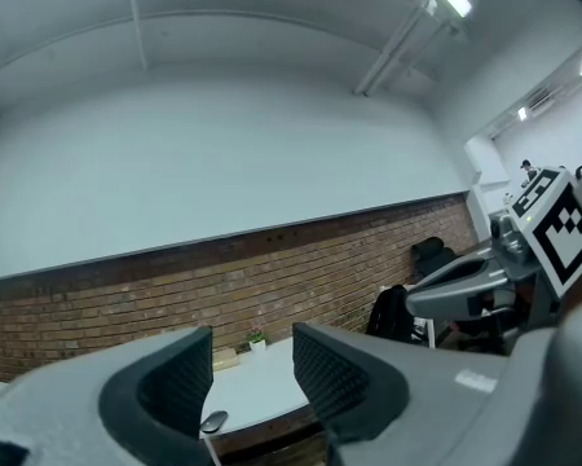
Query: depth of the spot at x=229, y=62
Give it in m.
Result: about 1.423 meters
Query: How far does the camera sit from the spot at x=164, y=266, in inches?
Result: about 37.7 inches
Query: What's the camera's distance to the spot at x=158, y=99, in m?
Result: about 1.070 meters
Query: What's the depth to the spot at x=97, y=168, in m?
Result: about 0.797 meters
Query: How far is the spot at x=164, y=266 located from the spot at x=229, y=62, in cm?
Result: about 187.3 centimeters
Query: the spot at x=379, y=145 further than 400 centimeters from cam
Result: no
